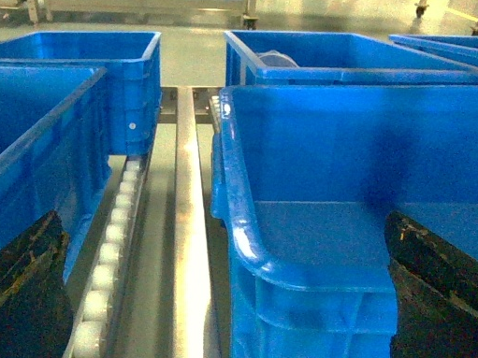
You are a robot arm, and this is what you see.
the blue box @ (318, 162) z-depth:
0.49 meters
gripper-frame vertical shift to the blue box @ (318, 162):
0.20 meters down
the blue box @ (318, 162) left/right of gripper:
right
